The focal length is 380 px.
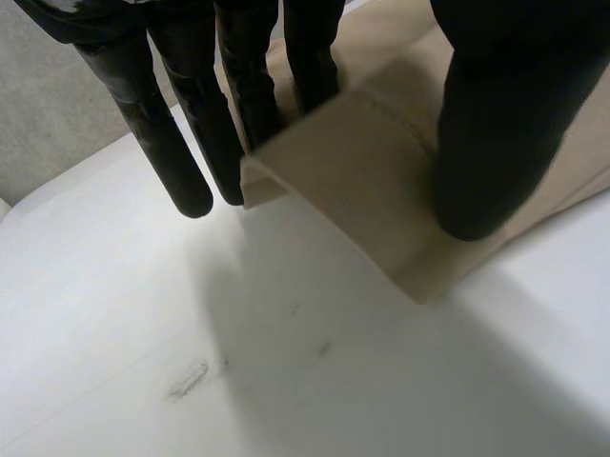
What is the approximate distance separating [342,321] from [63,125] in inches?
24.39

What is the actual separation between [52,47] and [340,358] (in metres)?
0.629

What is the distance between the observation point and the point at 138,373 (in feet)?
0.508

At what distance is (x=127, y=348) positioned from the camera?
171mm

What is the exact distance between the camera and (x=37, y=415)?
16.2cm

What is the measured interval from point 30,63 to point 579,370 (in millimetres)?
689

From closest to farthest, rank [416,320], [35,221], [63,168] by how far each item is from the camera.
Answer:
[416,320] → [35,221] → [63,168]

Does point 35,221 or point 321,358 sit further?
point 35,221

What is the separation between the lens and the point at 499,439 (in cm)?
9.0

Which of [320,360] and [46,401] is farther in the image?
[46,401]

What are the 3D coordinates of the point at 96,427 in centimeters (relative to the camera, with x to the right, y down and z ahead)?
(-8.1, 7.5, 14.3)

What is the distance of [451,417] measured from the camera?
0.097m

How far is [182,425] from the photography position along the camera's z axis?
127 millimetres

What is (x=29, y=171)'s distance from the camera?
586mm

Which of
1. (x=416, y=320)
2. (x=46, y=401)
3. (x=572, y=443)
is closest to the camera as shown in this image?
(x=572, y=443)

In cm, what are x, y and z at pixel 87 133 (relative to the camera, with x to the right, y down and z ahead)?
(-34.8, -15.6, 59.1)

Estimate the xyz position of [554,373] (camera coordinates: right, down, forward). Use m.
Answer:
(0.064, 0.037, 0.096)

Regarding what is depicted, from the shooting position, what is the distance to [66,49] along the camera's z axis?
534mm

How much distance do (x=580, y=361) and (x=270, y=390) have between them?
0.089m

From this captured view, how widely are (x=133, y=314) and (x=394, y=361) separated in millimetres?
138

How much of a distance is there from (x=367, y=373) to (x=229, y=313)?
69 mm

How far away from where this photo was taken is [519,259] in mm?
125

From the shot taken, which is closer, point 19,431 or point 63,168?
point 19,431
